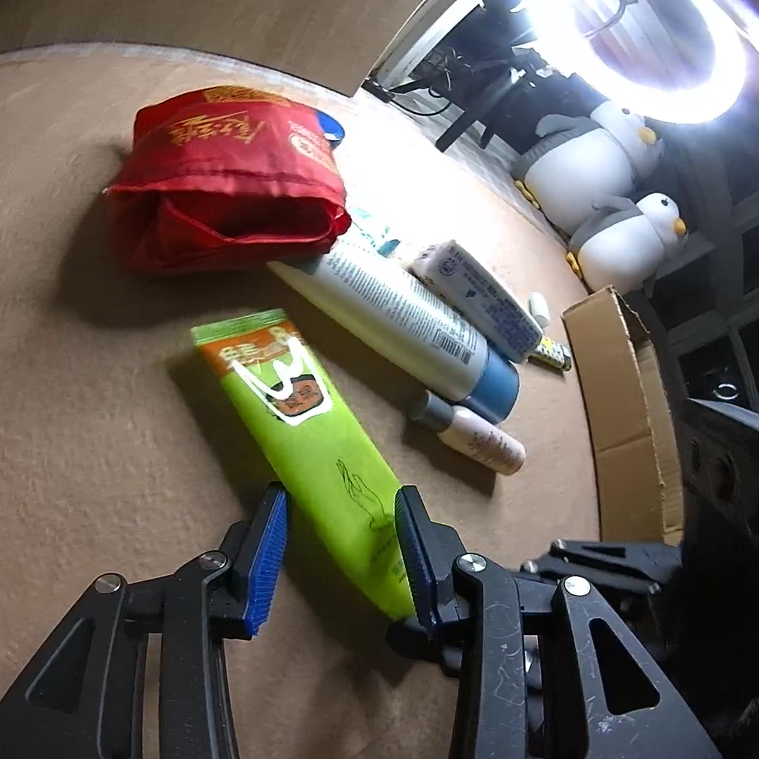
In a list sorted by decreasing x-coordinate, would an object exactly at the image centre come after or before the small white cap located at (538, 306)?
after

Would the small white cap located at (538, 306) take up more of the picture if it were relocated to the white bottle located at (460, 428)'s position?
yes

